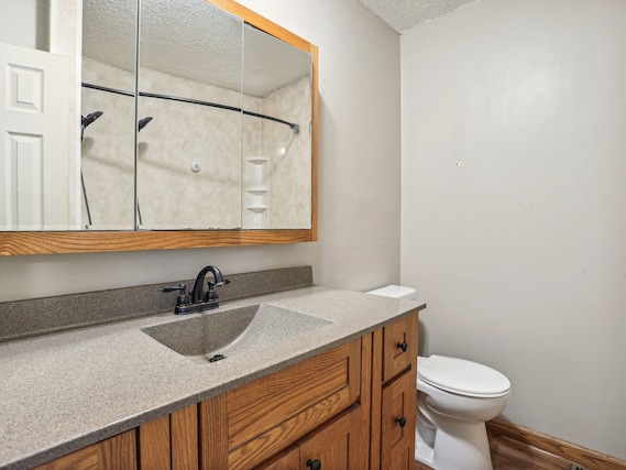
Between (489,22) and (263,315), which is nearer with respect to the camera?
(263,315)

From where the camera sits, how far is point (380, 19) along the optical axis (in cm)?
204

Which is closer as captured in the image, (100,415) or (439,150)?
(100,415)

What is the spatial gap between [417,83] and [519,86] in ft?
1.94

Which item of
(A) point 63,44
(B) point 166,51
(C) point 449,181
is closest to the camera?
(A) point 63,44

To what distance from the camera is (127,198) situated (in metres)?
0.98

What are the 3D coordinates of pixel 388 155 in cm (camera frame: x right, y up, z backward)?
(49, 51, -215)

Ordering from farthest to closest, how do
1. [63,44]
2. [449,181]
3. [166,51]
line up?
[449,181] → [166,51] → [63,44]

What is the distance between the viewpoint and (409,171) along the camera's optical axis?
223 centimetres

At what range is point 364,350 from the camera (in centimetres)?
99

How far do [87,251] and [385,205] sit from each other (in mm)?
1670

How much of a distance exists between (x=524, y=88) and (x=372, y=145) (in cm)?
83

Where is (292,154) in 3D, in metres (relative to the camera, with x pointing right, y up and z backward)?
(-0.10, 0.36, -1.49)

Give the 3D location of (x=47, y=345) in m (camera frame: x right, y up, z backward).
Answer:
(-0.64, -0.27, -0.77)

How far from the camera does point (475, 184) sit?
1.97 m

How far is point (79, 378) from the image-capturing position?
607mm

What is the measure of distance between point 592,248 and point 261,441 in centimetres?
177

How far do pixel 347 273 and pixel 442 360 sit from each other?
0.69 meters

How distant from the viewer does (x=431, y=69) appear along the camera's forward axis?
2.12 m

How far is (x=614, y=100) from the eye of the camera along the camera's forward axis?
159 cm

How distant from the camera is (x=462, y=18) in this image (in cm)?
200

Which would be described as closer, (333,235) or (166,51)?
(166,51)

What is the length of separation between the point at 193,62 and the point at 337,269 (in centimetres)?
116
